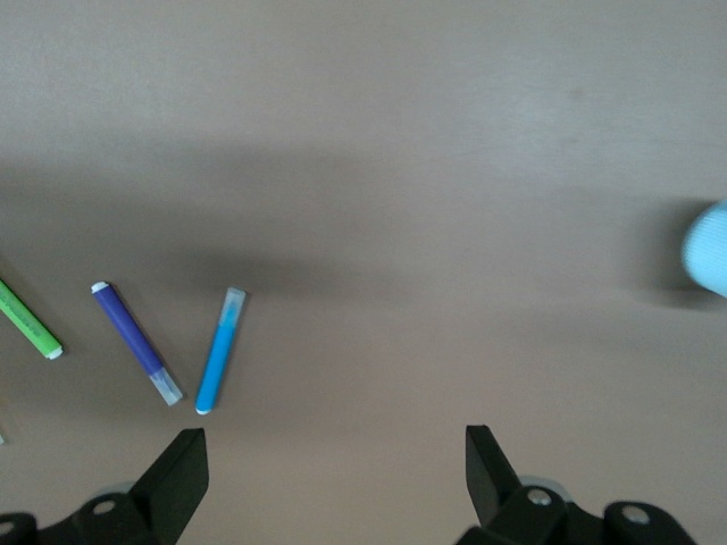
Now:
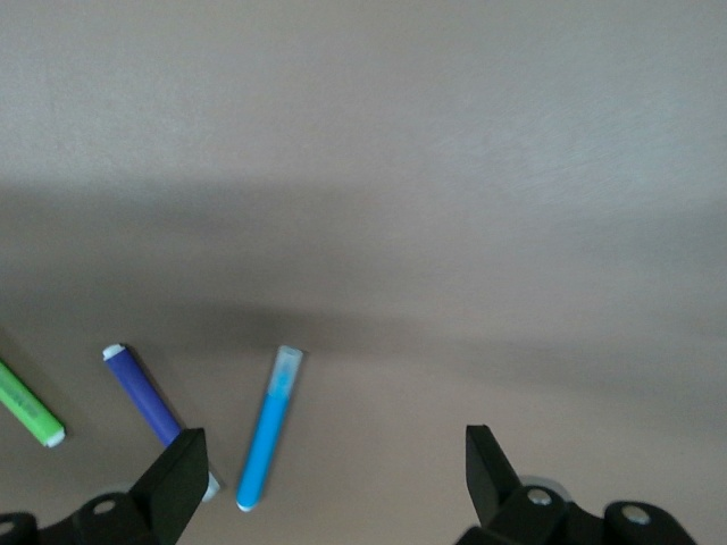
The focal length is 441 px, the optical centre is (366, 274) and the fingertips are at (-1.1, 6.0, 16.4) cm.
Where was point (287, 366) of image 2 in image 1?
[233, 303]
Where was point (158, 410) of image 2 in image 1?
[136, 337]
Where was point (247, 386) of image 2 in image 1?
[205, 317]
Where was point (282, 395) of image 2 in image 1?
[230, 325]
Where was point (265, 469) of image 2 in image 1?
[217, 382]
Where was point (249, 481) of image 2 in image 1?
[205, 392]
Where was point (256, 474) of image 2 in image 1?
[210, 386]
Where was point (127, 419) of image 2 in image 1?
[111, 342]
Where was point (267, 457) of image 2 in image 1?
[219, 373]
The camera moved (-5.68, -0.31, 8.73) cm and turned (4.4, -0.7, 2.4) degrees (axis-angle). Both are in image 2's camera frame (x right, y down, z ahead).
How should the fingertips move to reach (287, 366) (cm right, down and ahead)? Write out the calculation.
Match in image 1: (233, 303)
Lens distortion: small
Corrected for the turn = (233, 303) rotated by (-4.4, 0.7, -2.4) degrees = (240, 343)
Disparity in x = 240 - 287 = -47 px
Pixels from centre = 240 - 366 = -126 px
Depth = (focal length · move right - pixels from centre · move ahead) / disparity = (441 · (-5.68) - (-126) · 8.73) / (-47) = (-2504.88 - (-1099.98)) / (-47) = -1404.9 / (-47) = 29.9 cm
Right of the camera = (x - centre x) · depth / focal length = (287 - 366) · 29.9 / 441 = -5.4 cm
Down from the camera = (y - centre y) · depth / focal length = (366 - 274) · 29.9 / 441 = 6.2 cm
From the fingertips = (right, down, depth) - fingertips = (-5.4, 6.2, 29.9) - (-1.1, 6.0, 16.4) = (-4.3, 0.2, 13.5) cm
Would the fingertips close on that exact spot? no
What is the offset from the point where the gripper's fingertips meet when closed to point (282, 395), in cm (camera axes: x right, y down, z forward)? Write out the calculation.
Match in image 1: (230, 325)
Lens distortion: small
Corrected for the turn = (230, 325) rotated by (-4.4, 0.7, -2.4) degrees = (237, 365)
Disparity in x = 237 - 282 = -45 px
Pixels from centre = 237 - 366 = -129 px
Depth = (focal length · move right - pixels from centre · move ahead) / disparity = (441 · (-5.68) - (-129) · 8.73) / (-45) = (-2504.88 - (-1126.17)) / (-45) = -1378.71 / (-45) = 30.6 cm
Right of the camera = (x - centre x) · depth / focal length = (282 - 366) · 30.6 / 441 = -5.8 cm
Down from the camera = (y - centre y) · depth / focal length = (395 - 274) · 30.6 / 441 = 8.4 cm
From the fingertips = (right, down, depth) - fingertips = (-5.8, 8.4, 30.6) - (-1.1, 6.0, 16.4) = (-4.7, 2.4, 14.2) cm
Would the fingertips close on that exact spot? no
